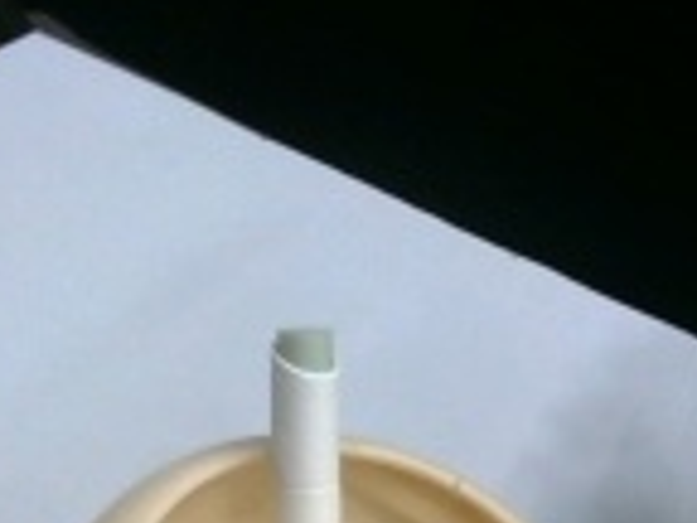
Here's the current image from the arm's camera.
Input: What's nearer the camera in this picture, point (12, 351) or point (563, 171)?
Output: Point (12, 351)
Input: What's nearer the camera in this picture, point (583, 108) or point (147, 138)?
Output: Point (147, 138)
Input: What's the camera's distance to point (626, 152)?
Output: 102.8cm
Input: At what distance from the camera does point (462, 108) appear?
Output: 110.1cm
